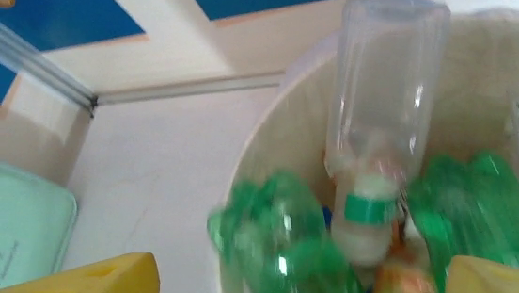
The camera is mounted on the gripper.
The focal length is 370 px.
**Question:** What is the remaining forward travel for the fingers to reach the bin at (273, 136)? Reply in plain English.
**Answer:** About 17.8cm.

**Question:** Relative to where the hand is now, is the bin at (273, 136) left or right? Reply in plain English.
**Answer:** Left, no doubt.

